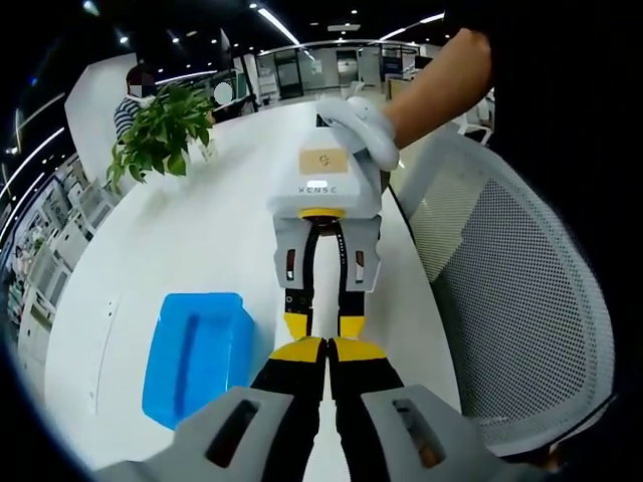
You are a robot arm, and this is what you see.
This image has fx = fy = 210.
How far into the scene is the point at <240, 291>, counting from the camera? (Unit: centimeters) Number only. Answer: 27.4
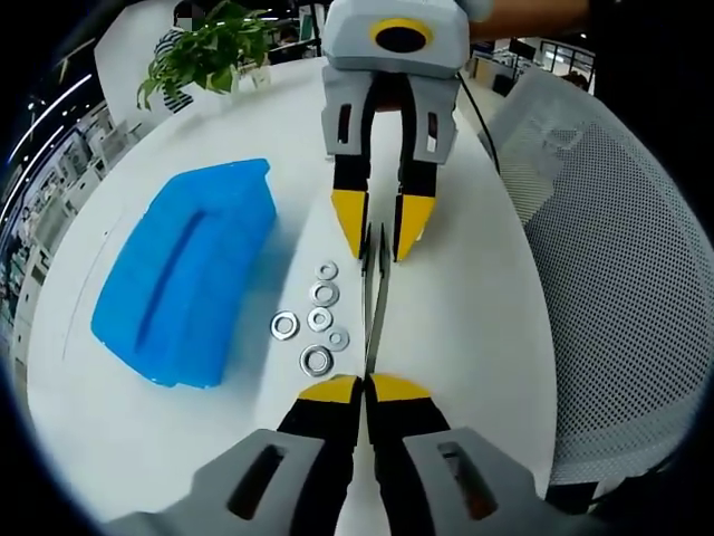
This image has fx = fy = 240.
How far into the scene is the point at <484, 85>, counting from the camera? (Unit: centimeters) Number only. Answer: 332.3
